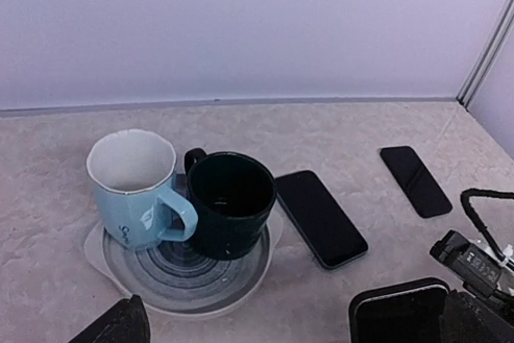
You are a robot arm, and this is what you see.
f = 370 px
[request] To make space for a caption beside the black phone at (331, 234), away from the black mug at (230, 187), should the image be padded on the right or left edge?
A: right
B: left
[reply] A
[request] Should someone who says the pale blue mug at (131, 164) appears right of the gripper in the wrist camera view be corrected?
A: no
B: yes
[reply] B
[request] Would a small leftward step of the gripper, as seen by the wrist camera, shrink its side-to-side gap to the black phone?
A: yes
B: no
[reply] B
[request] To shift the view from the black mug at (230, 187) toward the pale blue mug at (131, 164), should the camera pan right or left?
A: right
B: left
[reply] B
